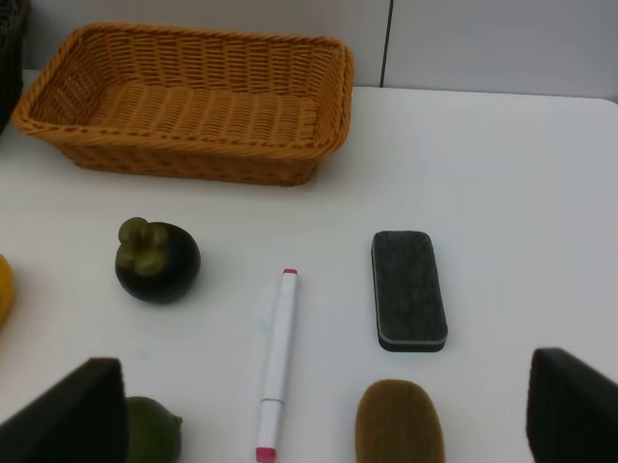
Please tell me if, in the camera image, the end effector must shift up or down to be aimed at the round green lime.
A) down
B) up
A) down
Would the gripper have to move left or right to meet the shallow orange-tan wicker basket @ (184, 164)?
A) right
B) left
B) left
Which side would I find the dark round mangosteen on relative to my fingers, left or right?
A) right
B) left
B) left
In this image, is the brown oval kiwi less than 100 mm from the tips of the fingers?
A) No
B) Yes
A) No
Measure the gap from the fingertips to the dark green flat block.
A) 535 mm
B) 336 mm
B) 336 mm
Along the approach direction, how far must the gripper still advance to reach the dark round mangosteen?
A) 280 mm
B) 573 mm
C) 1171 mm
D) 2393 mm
A) 280 mm
